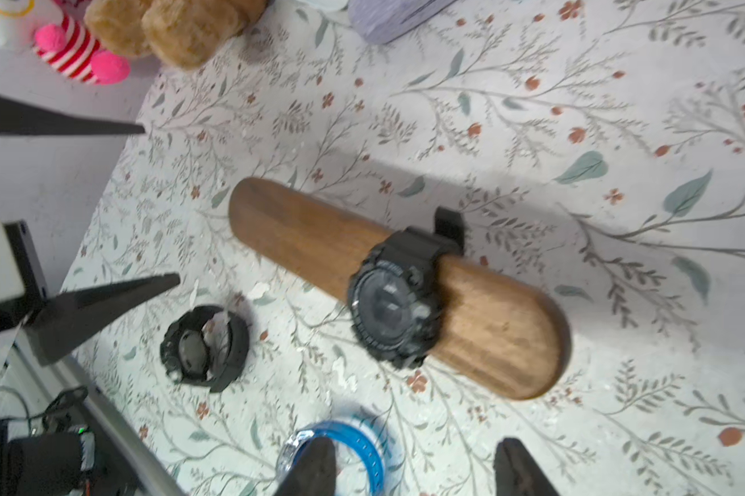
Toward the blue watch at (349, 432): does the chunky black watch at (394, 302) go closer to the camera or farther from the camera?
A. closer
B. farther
B
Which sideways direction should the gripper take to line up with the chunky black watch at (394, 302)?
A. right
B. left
B
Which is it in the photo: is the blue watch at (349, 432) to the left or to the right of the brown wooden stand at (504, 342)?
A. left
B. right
A
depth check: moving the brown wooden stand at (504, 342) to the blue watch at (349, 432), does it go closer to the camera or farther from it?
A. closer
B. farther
B
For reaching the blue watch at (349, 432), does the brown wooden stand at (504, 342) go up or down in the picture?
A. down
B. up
A
